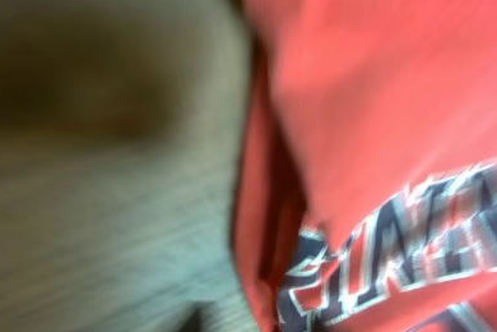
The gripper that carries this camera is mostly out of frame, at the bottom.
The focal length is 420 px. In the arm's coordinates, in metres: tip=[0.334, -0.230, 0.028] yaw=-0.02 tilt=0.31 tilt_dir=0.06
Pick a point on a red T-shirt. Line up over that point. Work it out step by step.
Red T-shirt: pixel (449, 213)
Where the gripper would land: (217, 233)
Error right in the image ≈ 0.077 m
Error up in the image ≈ 0.002 m
Image right, in the arm's axes = (cos(yaw), sin(yaw)) = (cos(-0.02), sin(-0.02)) = (1.000, -0.020)
Image up, in the arm's axes = (-sin(yaw), cos(yaw)) = (0.020, 1.000)
Move = error right × image right + error up × image up = 0.077 × (1.000, -0.020) + 0.002 × (0.020, 1.000) = (0.077, 0.000) m
Target = tip + move = (0.334, -0.230) + (0.077, 0.000) = (0.411, -0.230) m
Length of the move = √(0.077² + 0.000²) = 0.077 m
Lined up to begin with (within 0.02 m)? 0.077 ≥ 0.02, so no
